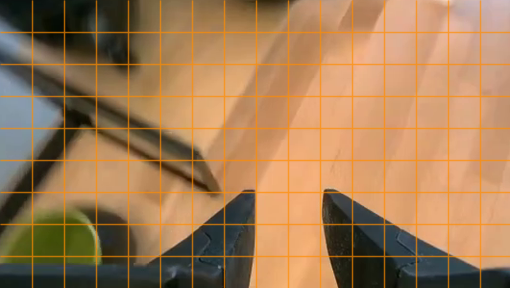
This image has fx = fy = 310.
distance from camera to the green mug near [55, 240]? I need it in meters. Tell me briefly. About 0.307 metres from the camera.
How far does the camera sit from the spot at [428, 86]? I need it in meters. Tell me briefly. Its depth is about 0.443 metres.
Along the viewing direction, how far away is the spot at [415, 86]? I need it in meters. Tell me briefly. Roughly 0.442 metres.
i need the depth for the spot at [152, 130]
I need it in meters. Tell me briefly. The spot at [152, 130] sits about 0.229 metres away.
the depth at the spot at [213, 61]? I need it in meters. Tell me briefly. It's 0.277 metres away.
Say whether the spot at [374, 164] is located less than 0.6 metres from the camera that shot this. yes
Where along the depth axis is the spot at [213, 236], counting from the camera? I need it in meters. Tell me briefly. About 0.070 metres.
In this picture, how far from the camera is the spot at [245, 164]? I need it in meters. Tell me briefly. The camera is 0.404 metres from the spot at [245, 164].
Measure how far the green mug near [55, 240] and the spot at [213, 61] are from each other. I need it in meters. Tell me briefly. The distance is about 0.235 metres.
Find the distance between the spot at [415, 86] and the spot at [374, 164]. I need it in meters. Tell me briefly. I get 0.135 metres.
